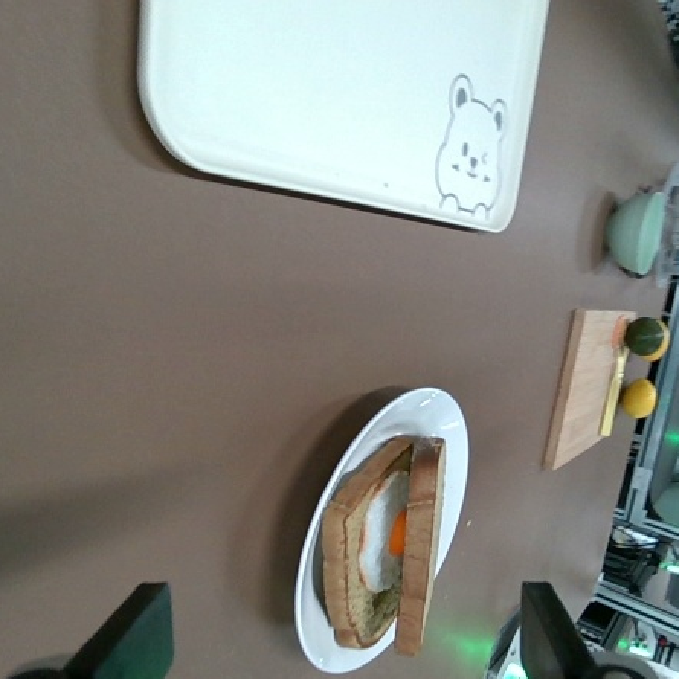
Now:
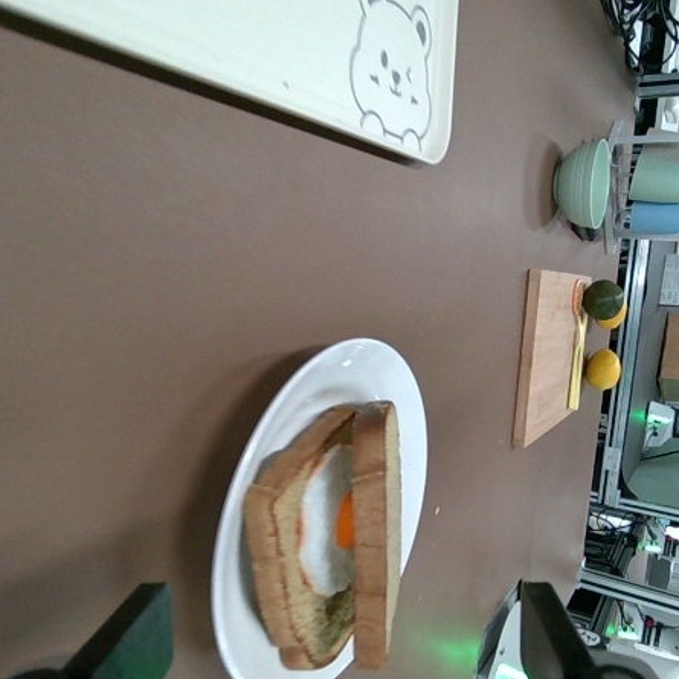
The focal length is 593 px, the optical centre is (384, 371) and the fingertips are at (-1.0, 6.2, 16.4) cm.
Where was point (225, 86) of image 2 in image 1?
[341, 197]
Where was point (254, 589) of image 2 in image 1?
[322, 582]
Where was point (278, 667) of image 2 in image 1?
[333, 644]
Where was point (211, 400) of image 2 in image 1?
[305, 434]
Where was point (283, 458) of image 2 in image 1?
[354, 480]
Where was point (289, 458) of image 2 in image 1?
[359, 481]
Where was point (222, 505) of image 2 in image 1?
[310, 520]
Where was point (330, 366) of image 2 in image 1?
[397, 411]
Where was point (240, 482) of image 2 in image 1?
[323, 502]
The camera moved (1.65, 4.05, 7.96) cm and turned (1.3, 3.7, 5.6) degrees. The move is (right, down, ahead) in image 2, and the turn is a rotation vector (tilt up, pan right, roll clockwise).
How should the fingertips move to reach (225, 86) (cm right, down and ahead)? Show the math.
In image 1: (341, 197)
Lens distortion: small
Without the rotation = (341, 197) rotated by (-1.3, -3.7, -5.6) degrees = (287, 217)
Disparity in y = 217 - 86 = 131 px
Pixels from centre = 217 - 371 = -154 px
Depth = (focal length * move down - pixels from centre * move ahead) / disparity = (593 * 4.05 - (-154) * 7.96) / 131 = (2401.65 - (-1225.84)) / 131 = 3627.49 / 131 = 27.7 cm
Right of the camera ~ -7.5 cm
Down from the camera ~ -13.5 cm
From the fingertips = (right, down, depth) - fingertips = (-7.5, -13.5, 27.7) - (-1.0, 6.2, 16.4) = (-6.5, -19.7, 11.3) cm
If I closed now, would that point be between the fingertips? no
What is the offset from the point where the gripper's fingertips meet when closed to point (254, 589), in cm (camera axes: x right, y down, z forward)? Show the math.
In image 1: (322, 582)
Lens distortion: small
Without the rotation = (322, 582) rotated by (-1.3, -3.7, -5.6) degrees = (304, 606)
Disparity in x = 304 - 254 = 50 px
Pixels from centre = 304 - 384 = -80 px
Depth = (focal length * move right - pixels from centre * move ahead) / disparity = (593 * 1.65 - (-80) * 7.96) / 50 = (978.45 - (-636.8)) / 50 = 1615.25 / 50 = 32.3 cm
Right of the camera = (x - centre x) * depth / focal length = (254 - 384) * 32.3 / 593 = -7.1 cm
Down from the camera = (y - centre y) * depth / focal length = (589 - 371) * 32.3 / 593 = 11.9 cm
From the fingertips = (right, down, depth) - fingertips = (-7.1, 11.9, 32.3) - (-1.0, 6.2, 16.4) = (-6.1, 5.7, 15.9) cm
If I closed now, would that point be between the fingertips? no
